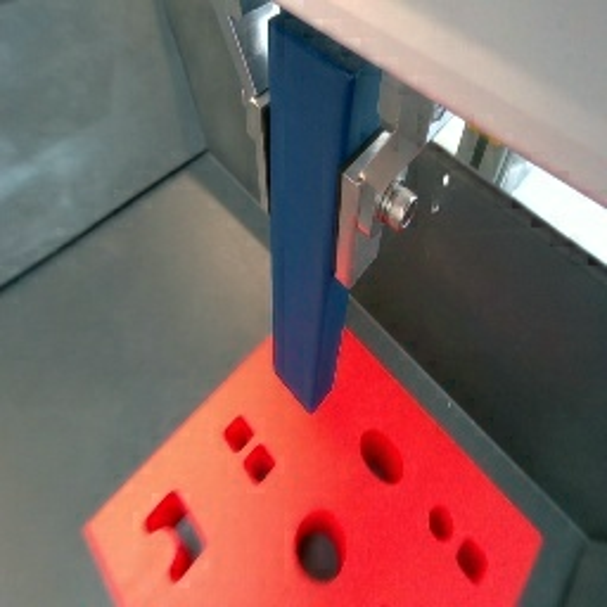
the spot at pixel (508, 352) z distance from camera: 310 millimeters.
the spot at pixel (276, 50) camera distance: 111 millimeters.
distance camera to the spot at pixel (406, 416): 299 millimeters.
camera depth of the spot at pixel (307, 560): 283 millimeters.
